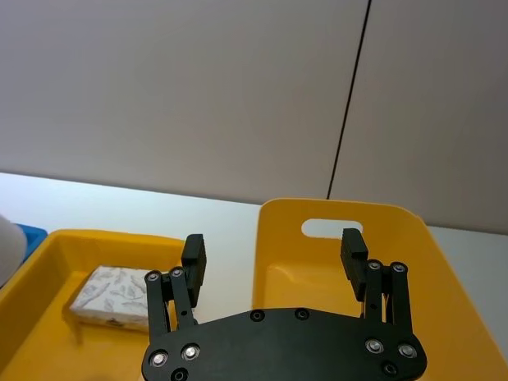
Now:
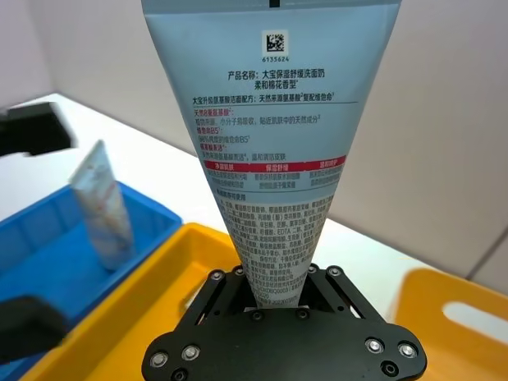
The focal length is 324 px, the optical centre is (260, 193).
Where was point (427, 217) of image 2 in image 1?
[277, 167]
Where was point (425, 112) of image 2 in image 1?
[243, 78]
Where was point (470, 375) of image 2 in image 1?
[337, 274]
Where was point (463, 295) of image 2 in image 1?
[309, 210]
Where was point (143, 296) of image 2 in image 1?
[19, 317]
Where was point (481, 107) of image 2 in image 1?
[280, 65]
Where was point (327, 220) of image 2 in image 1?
[200, 198]
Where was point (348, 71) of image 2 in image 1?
out of view
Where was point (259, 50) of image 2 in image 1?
out of view
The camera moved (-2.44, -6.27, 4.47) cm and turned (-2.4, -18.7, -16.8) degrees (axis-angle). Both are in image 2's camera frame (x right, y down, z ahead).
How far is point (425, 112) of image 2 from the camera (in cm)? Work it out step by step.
In image 1: (243, 78)
Lens distortion: small
Without the rotation = (243, 78) rotated by (2.4, 18.7, 16.8) degrees = (390, 72)
Disparity in y = 72 − 112 = -40 px
Pixels from centre = 72 − 193 = -121 px
Depth = (focal length × move down − pixels from centre × move ahead) ÷ disparity = (324 × (-6.27) − (-121) × 4.47) ÷ (-40) = (-2031.48 − (-540.87)) ÷ (-40) = -1490.61 ÷ (-40) = 37.3 cm
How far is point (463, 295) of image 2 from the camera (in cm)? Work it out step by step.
In image 1: (309, 210)
Lens distortion: small
Without the rotation = (309, 210) rotated by (2.4, 18.7, 16.8) degrees = (419, 229)
Disparity in y = 229 − 295 = -66 px
Pixels from centre = 229 − 193 = 36 px
Depth = (focal length × move down − pixels from centre × move ahead) ÷ disparity = (324 × (-6.27) − 36 × 4.47) ÷ (-66) = (-2031.48 − 160.92) ÷ (-66) = -2192.4 ÷ (-66) = 33.2 cm
